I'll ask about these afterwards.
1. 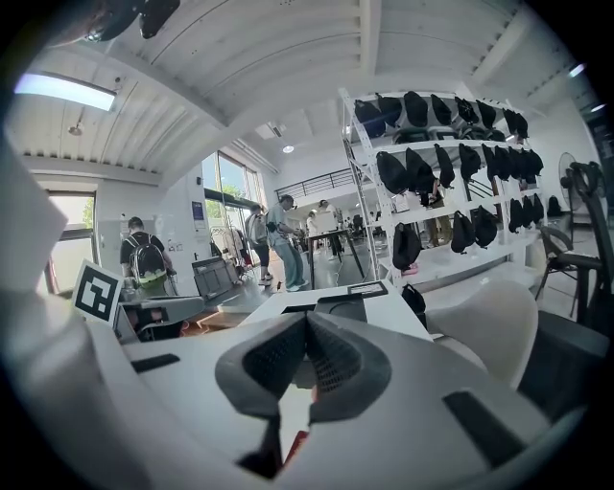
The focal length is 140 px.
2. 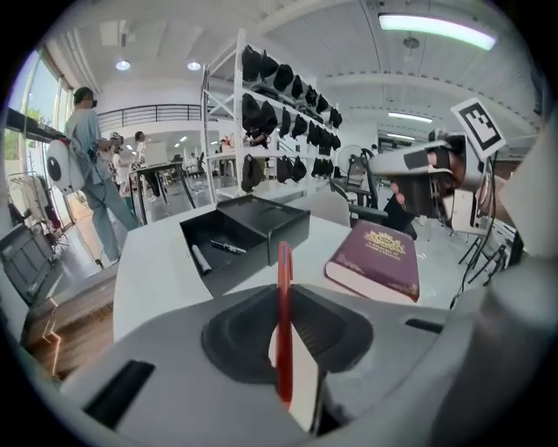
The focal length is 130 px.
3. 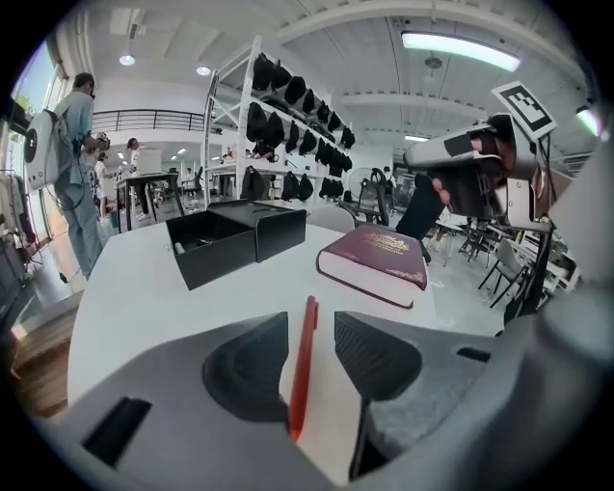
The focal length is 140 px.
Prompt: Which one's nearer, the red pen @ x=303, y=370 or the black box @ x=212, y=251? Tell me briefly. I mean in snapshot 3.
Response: The red pen sits closer.

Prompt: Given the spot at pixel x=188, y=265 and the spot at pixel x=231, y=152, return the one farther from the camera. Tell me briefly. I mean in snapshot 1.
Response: The spot at pixel x=231, y=152.

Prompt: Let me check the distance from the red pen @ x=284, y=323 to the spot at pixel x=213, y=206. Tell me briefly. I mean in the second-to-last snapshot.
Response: ~0.58 m

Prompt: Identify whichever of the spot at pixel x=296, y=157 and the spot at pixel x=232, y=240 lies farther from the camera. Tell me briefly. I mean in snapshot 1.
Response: The spot at pixel x=296, y=157, it's more distant.

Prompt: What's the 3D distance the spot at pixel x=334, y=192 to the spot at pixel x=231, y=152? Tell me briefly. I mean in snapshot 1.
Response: My estimate is 3.95 m.

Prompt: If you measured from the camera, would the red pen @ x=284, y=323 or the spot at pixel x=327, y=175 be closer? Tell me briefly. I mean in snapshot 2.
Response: Going with the red pen @ x=284, y=323.

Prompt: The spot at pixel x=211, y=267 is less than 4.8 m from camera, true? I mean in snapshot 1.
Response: yes

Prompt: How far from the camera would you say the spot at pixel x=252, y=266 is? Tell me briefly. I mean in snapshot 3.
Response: Roughly 0.24 m from the viewpoint.

